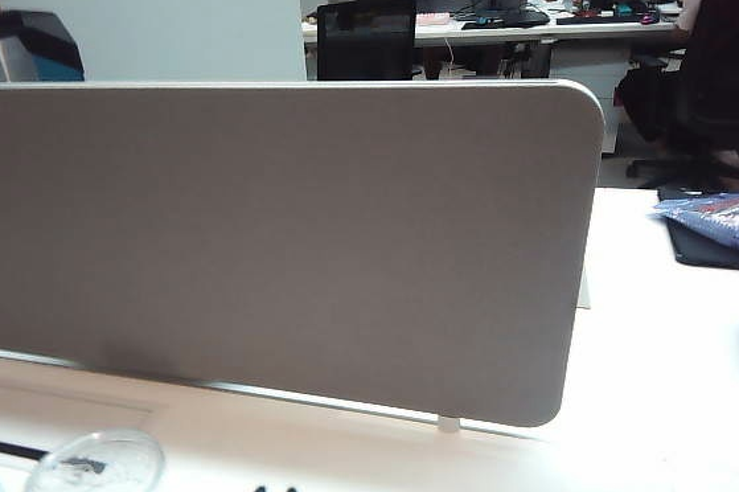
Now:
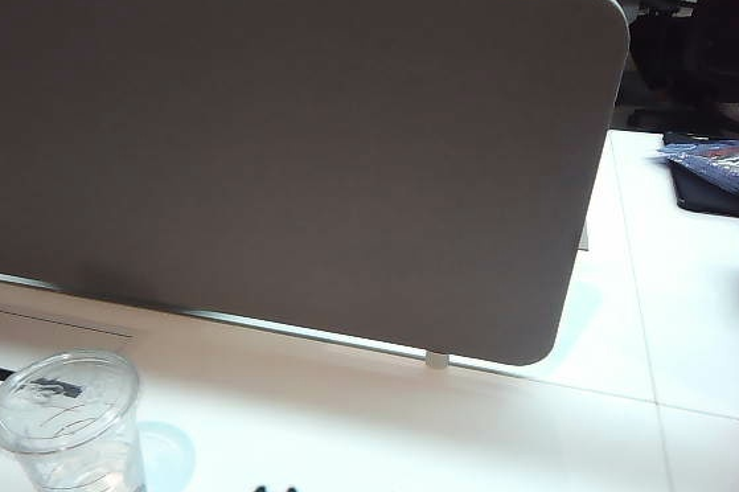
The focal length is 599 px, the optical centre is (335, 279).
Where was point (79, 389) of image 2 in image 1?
[107, 466]
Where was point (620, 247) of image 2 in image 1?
[622, 304]
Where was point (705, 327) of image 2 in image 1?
[709, 380]
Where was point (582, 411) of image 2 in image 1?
[593, 470]
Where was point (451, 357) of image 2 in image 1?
[462, 421]
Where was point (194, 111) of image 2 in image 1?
[210, 200]
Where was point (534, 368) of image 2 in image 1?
[544, 429]
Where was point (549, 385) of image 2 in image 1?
[559, 445]
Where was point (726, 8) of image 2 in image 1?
[714, 61]
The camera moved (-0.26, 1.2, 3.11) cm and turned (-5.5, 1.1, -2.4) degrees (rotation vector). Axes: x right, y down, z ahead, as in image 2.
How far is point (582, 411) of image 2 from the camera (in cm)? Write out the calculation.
Match in image 1: (593, 470)
Lens distortion: small
Corrected for the turn = (593, 470) rotated by (5.5, -1.1, 2.4) degrees = (566, 417)
Shift in x = 566 - 582 = -16 px
Pixels from centre = 566 - 335 = 231 px
Depth = (focal length * move right - pixels from centre * move ahead) / shift = (599 * (-0.26) - 231 * 3.11) / (-16) = (-155.74 - 718.41) / (-16) = -874.15 / (-16) = 54.6 cm
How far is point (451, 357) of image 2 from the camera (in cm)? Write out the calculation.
Match in image 1: (462, 421)
Lens distortion: small
Corrected for the turn = (462, 421) rotated by (5.5, -1.1, 2.4) degrees = (443, 366)
Shift in y = 366 - 357 = 9 px, too small to triangulate
Depth by eye: about 60.6 cm
